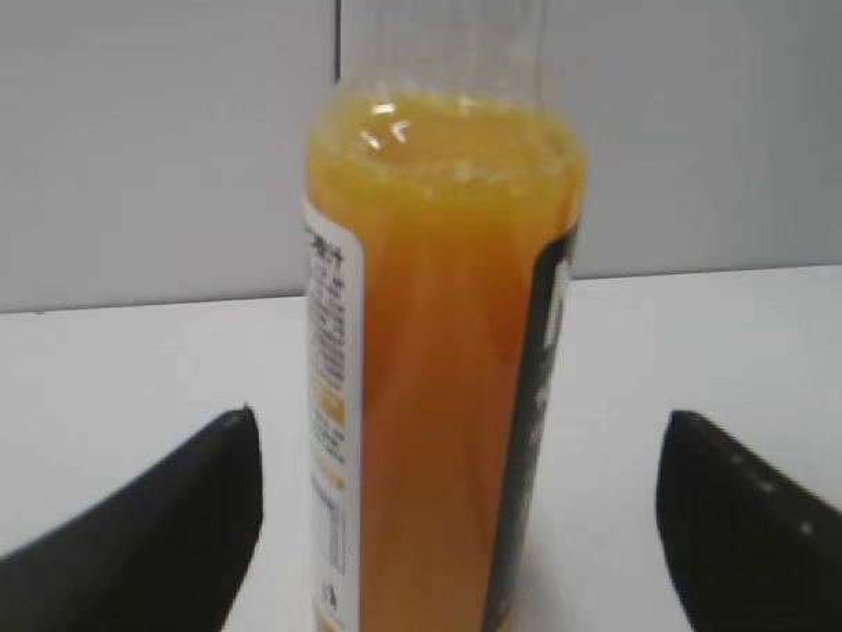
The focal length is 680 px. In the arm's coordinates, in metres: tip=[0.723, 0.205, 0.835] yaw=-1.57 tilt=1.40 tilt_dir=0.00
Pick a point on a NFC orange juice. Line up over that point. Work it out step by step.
NFC orange juice: at (441, 383)
Where the gripper would land: (450, 574)
Gap right in the picture ≈ -0.003 m
Gap up in the picture ≈ 0.007 m
Picture right, in the arm's axes = (cos(yaw), sin(yaw)) = (cos(-1.57), sin(-1.57)) = (0.001, -1.000)
Picture up, in the arm's axes = (-sin(yaw), cos(yaw)) = (1.000, 0.001)
Move = gap right × picture right + gap up × picture up = -0.003 × (0.001, -1.000) + 0.007 × (1.000, 0.001) = (0.007, 0.003) m
New position = tip + move = (0.723, 0.205) + (0.007, 0.003) = (0.730, 0.208) m
Distance to move = √(0.007² + 0.003²) = 0.008 m
Lined up before moving (within 0.02 m)? 0.008 < 0.02, so yes
